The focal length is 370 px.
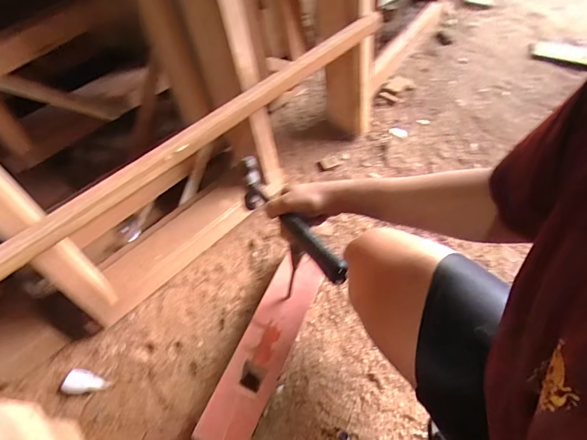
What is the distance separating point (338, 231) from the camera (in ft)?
2.938

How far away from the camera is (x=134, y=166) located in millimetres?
583

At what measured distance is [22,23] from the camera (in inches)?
34.21

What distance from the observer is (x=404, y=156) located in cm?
101.5

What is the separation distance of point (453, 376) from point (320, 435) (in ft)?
1.031

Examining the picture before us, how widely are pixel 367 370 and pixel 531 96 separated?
35.41 inches

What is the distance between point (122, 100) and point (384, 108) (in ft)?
2.301

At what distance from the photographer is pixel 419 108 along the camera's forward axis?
3.512 feet

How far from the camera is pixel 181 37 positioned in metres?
0.764

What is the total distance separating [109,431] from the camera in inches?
27.01

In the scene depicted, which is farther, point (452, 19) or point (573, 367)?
point (452, 19)

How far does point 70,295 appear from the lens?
0.664 meters

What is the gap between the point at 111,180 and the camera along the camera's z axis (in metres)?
0.574

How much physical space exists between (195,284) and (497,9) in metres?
1.265

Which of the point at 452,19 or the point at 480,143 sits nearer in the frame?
the point at 480,143

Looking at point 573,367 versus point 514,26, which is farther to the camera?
point 514,26

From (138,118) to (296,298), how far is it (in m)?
0.657

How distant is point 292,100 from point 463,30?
1.956 ft

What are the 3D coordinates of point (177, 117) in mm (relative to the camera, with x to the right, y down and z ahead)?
(-331, -293, 1067)

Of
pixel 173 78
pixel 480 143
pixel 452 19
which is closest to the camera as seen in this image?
pixel 173 78

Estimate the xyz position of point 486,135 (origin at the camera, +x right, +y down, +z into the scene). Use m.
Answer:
(0.528, -0.230, 1.028)

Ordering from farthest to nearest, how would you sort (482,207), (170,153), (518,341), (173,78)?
(173,78), (170,153), (482,207), (518,341)

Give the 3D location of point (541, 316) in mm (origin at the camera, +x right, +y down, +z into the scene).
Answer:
(186, 72, 282)
